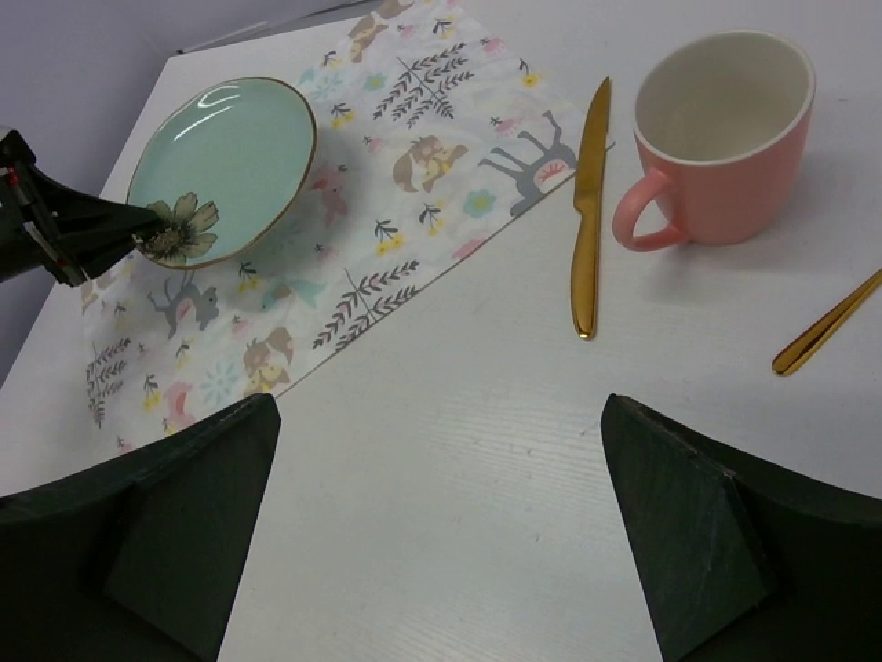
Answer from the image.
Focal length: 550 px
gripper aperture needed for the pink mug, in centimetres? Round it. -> Approximately 8cm.
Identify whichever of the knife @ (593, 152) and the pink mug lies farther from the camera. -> The knife.
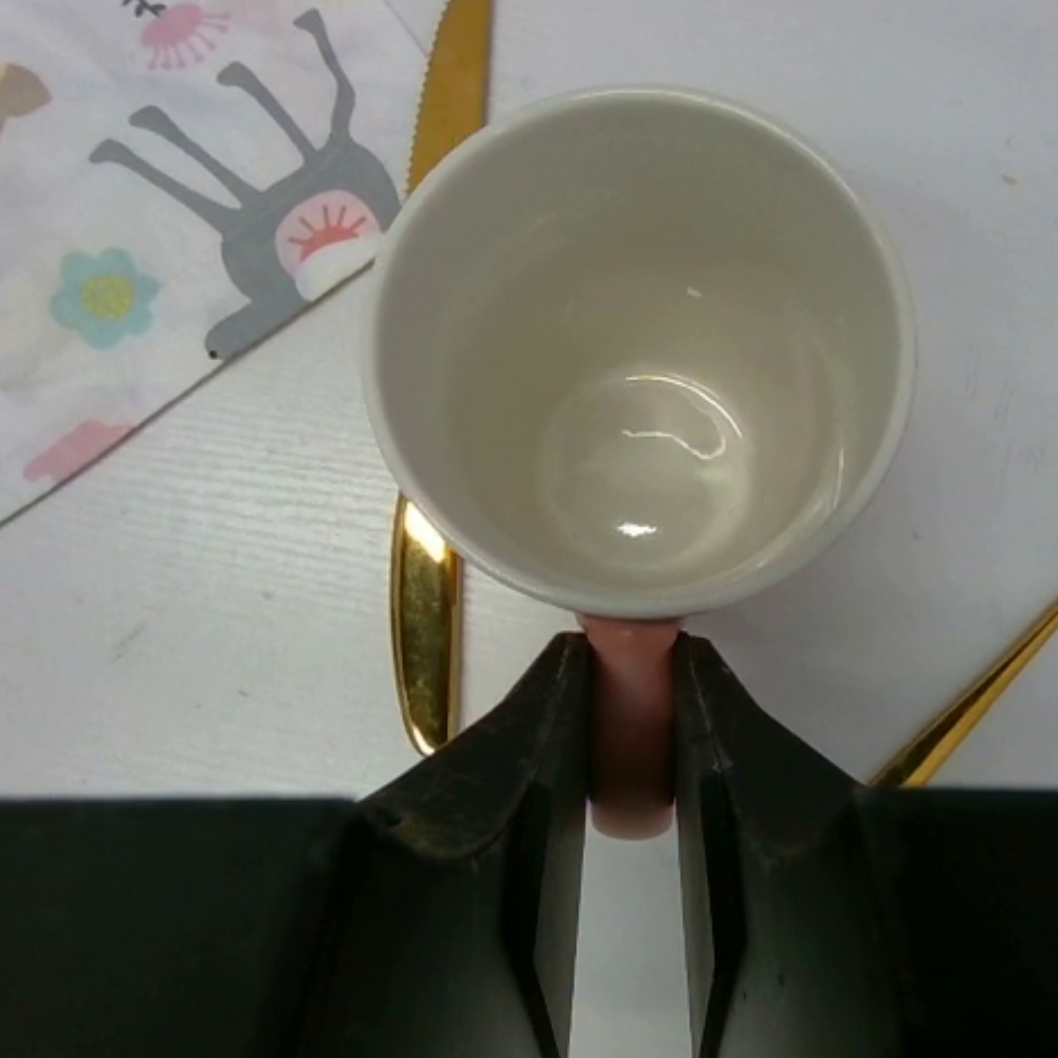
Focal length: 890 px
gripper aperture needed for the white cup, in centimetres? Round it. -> Approximately 8cm.
